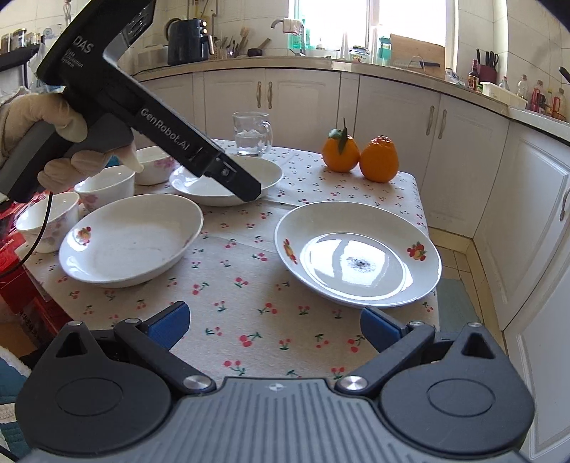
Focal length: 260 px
the spot at pixel (492,323) range from camera ... 29.3 inches.
sensor-to-spot at pixel (377,180) distance ... 19.3 inches.
the spot at pixel (79,318) camera range ... 7.8 inches.
the spot at pixel (184,185) observed depth ... 16.2 inches.
distance from camera to the spot at pixel (366,77) ... 38.0 inches.
Euclidean distance the spot at pixel (79,318) to the spot at pixel (184,185) ... 10.9 inches.
camera range to the spot at pixel (371,36) ... 45.9 inches.
distance camera to the spot at pixel (376,130) ... 42.8 inches.
